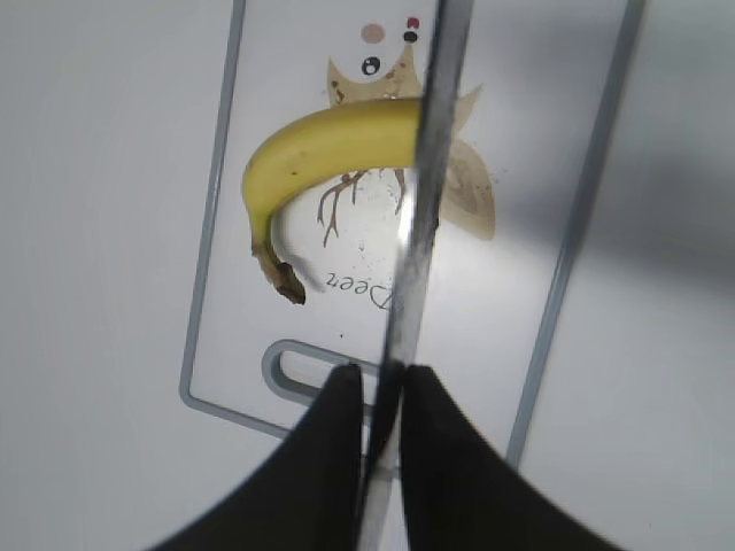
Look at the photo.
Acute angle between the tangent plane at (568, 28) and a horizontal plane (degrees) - 2 degrees
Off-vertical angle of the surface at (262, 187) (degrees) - 83 degrees
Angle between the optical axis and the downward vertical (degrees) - 20 degrees
